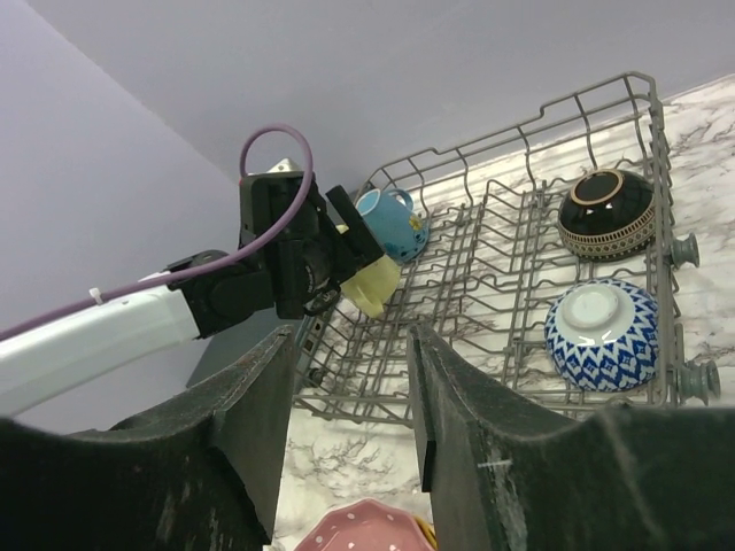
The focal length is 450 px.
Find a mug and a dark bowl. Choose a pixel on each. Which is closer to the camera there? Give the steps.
Mug: at (399, 230), depth ≈ 67.8 cm
Dark bowl: at (605, 211), depth ≈ 47.1 cm
Comparison: 47.1 < 67.8
Answer: dark bowl
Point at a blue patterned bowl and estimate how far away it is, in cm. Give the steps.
Position in the image: (601, 335)
Edge pixels: (601, 279), (601, 390)
Apparent span = 390 − 279 = 111 px
Physical span ≈ 10.4 cm
Distance = focal length × physical span ÷ apparent span = 450 × 10.4 ÷ 111 = 42.2 cm
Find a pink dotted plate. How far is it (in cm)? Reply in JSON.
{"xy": [369, 525], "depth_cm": 43.5}
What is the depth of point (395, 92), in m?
0.725
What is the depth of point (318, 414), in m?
0.629
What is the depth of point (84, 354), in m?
0.350
